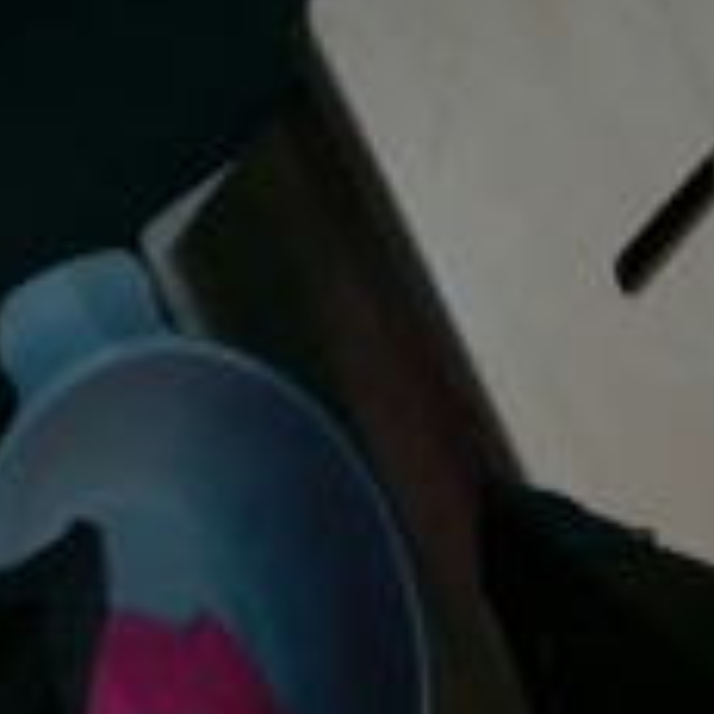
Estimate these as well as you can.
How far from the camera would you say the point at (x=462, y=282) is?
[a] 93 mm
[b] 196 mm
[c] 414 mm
[b] 196 mm
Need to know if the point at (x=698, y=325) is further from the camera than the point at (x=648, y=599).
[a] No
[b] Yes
[b] Yes
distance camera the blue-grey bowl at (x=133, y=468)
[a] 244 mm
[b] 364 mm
[a] 244 mm
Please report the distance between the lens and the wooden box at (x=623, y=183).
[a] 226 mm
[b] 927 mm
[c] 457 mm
[a] 226 mm
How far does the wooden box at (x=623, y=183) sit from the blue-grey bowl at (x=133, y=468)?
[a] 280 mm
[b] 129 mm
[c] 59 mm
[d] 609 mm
[b] 129 mm
